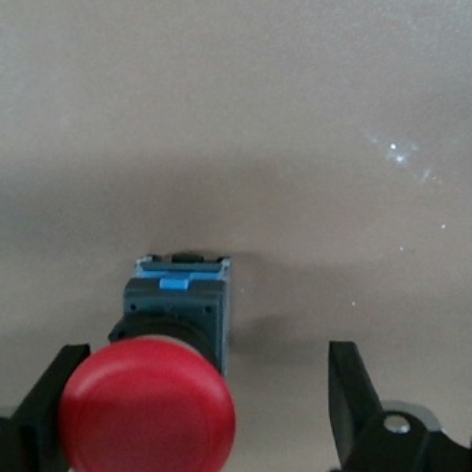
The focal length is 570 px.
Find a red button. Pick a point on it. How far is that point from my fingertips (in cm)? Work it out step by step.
Where the fingertips would meet: pixel (210, 369), depth ≈ 16.4 cm
Red button: pixel (145, 405), depth ≈ 11.9 cm
Ahead = object depth − fingertip depth = 11.9 − 16.4 = -4.5 cm
Right of the fingertips ≈ -1.1 cm
Down from the fingertips ≈ -0.9 cm
Total distance = √(ahead² + right² + down²) = √((-4.5)² + (-1.1)² + (-0.9)²) = 4.7 cm
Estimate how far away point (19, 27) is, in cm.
18.5
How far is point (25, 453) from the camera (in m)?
0.11
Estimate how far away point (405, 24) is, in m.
0.18
